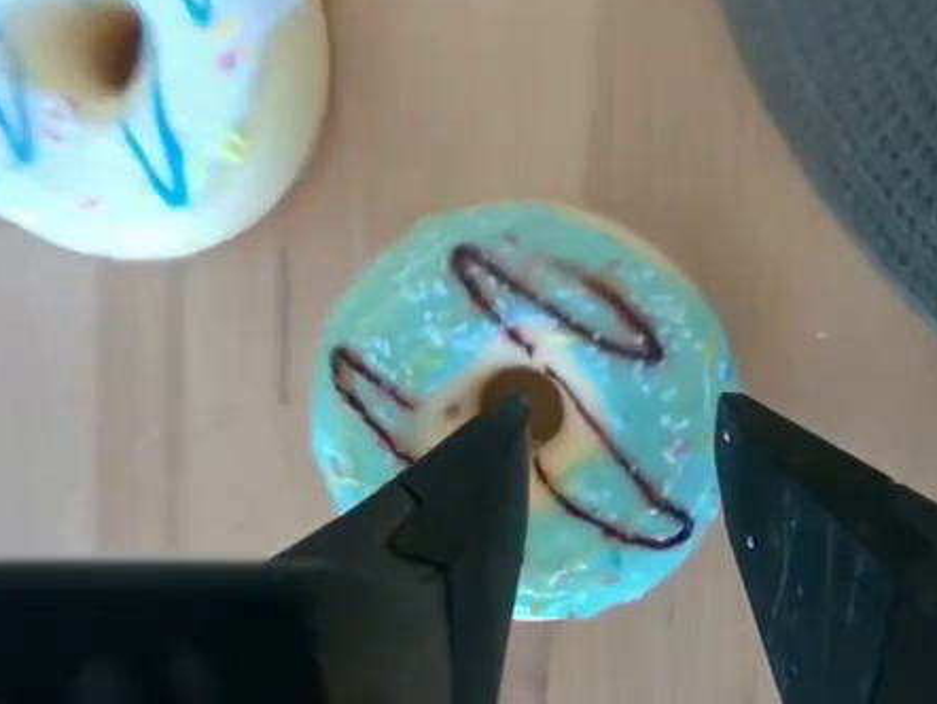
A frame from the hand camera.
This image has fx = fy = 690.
Laterally, the green donut located at (643,403) lies away from the gripper tips by 0.2 cm right.
Looking down the gripper's axis, the fingertips are behind the green donut located at (643,403) by 0.6 cm.
